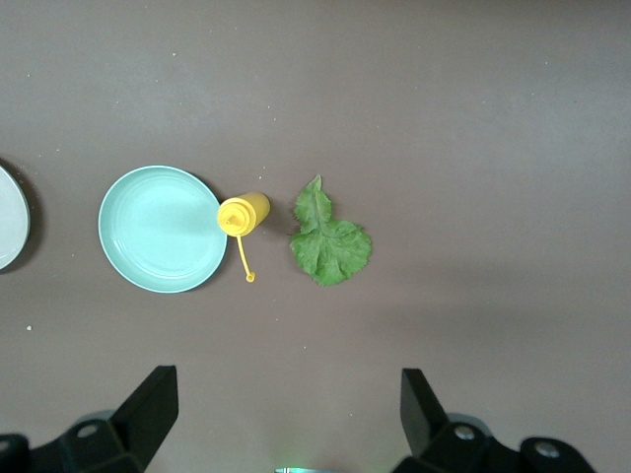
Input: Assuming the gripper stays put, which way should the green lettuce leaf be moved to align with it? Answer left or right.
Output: Left
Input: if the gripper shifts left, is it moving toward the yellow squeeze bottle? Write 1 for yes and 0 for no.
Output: 1
